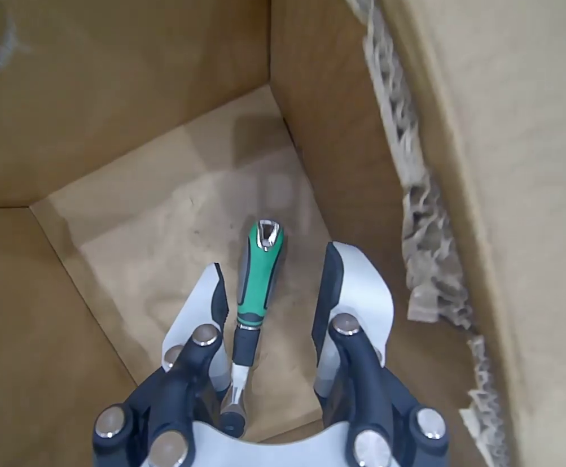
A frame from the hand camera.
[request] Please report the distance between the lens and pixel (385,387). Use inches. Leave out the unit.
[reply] 2.7
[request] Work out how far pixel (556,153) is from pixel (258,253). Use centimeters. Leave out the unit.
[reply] 16.9
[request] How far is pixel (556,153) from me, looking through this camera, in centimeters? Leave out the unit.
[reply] 6.6
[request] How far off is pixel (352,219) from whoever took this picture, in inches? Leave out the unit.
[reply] 6.2
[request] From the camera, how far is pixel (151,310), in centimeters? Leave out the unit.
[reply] 22.8
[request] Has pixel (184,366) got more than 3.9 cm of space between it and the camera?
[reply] yep
